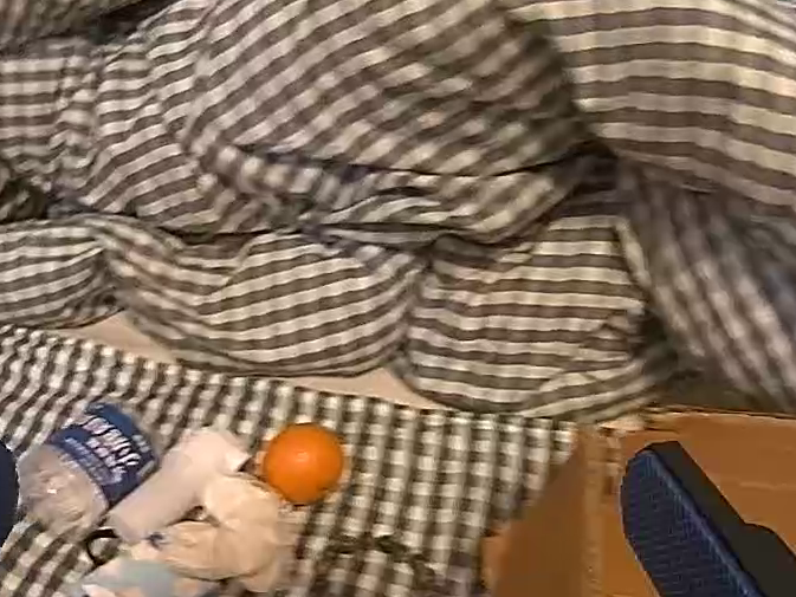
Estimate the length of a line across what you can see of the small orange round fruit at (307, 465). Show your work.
Physical size ≈ 4.9 cm
Edge pixels: (277, 434), (331, 489)
Apparent size = sqrt((331 - 277)^2 + (489 - 434)^2) = 77 px
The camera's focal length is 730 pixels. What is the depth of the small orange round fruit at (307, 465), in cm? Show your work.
Depth = focal length * physical size / apparent size = 730 * 4.9 / 77 = 46.5 cm
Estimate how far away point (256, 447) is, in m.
0.490
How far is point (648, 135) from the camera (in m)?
0.372
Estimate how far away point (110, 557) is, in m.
0.409
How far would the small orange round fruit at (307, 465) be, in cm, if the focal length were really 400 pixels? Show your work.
Depth = focal length * physical size / apparent size = 400 * 4.9 / 77 = 25.5 cm
